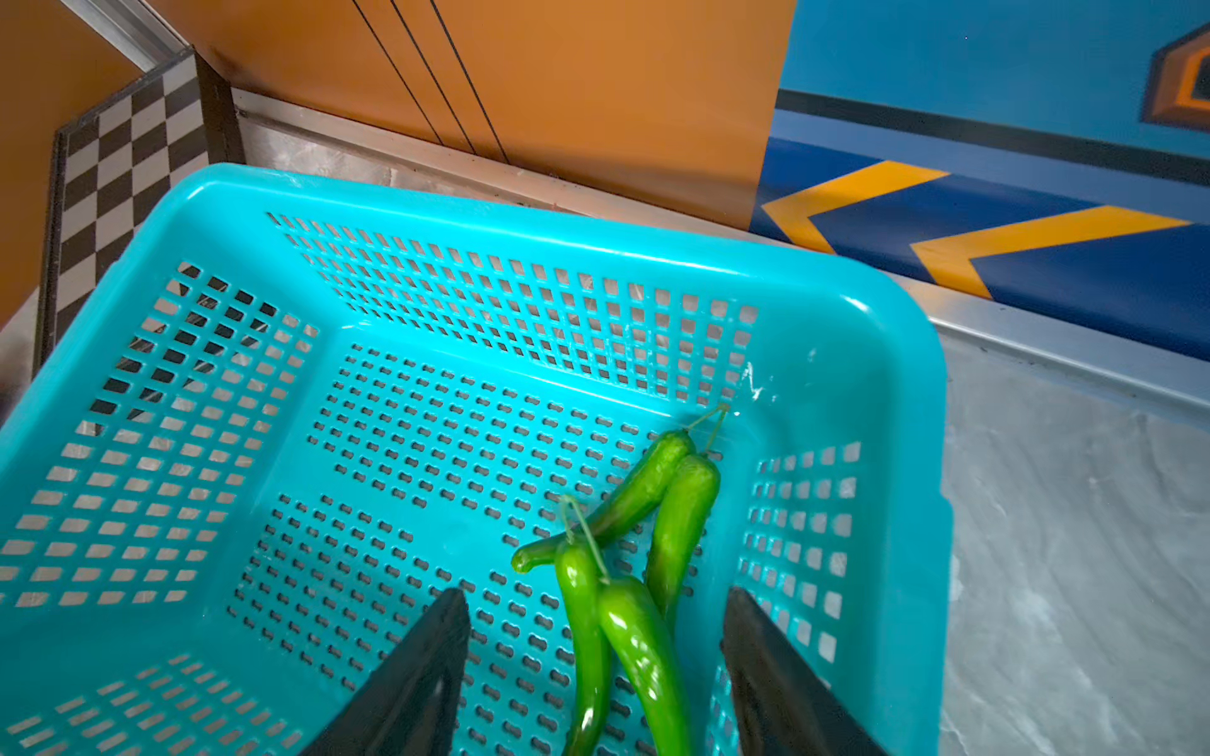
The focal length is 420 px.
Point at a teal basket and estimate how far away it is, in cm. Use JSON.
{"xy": [325, 397], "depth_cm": 28.4}
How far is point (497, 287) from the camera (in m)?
0.20
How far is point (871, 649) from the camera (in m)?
0.10
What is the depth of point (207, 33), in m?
0.40
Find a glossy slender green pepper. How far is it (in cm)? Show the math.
Location: (632, 623)
Opposite edges: (629, 677), (675, 656)
Span in pixels = √((675 - 629)² + (677 - 656)²) = 51 px
Physical span ≈ 2.0 cm
Distance = focal length × physical span / span in pixels = 420 × 2.0 / 51 = 16.5 cm
